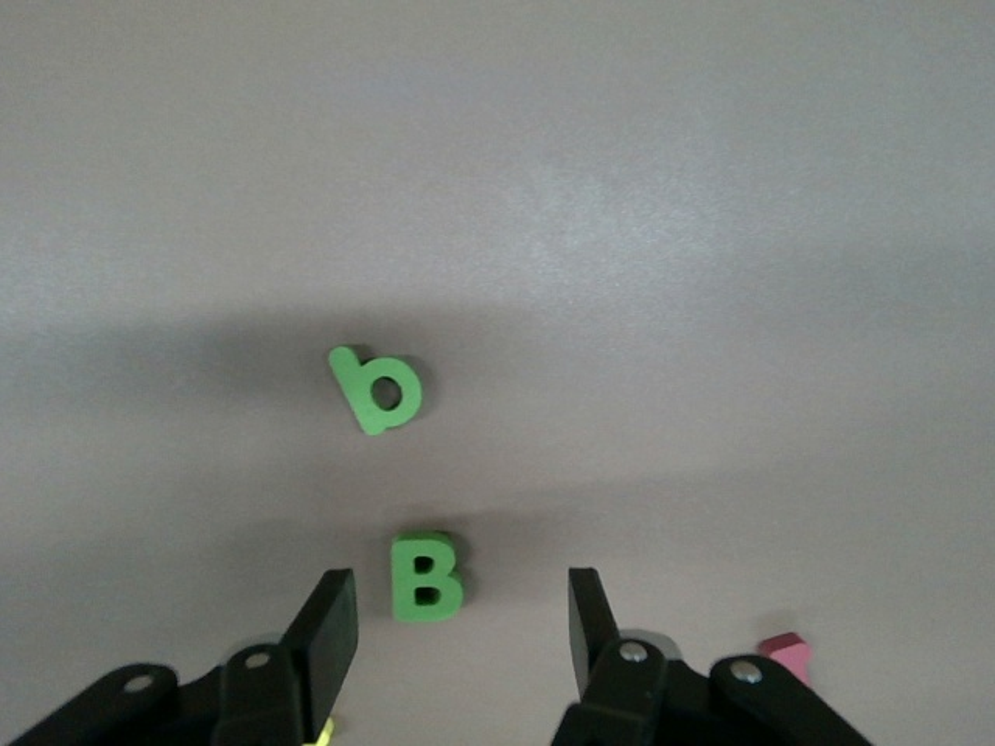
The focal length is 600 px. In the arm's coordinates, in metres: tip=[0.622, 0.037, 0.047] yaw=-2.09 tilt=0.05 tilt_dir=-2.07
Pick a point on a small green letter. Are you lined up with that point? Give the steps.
Small green letter: pixel (423, 555)
Where the gripper would land: (462, 523)
Offset right in the image ~ -0.014 m
Offset up in the image ~ -0.008 m
Image right, in the arm's axes = (cos(yaw), sin(yaw)) = (cos(-2.09), sin(-2.09)) = (-0.496, -0.868)
Image up, in the arm's axes = (-sin(yaw), cos(yaw)) = (0.868, -0.496)
Move = offset right * image right + offset up * image up = -0.014 * (-0.496, -0.868) + (-0.008) * (0.868, -0.496) = (0.000, 0.016) m
New position = tip + move = (0.622, 0.037) + (0.000, 0.016) = (0.622, 0.053) m
Distance to move = sqrt(0.000**2 + 0.016**2) = 0.016 m
Lined up (within 0.02 m)? 0.016 < 0.02, so yes
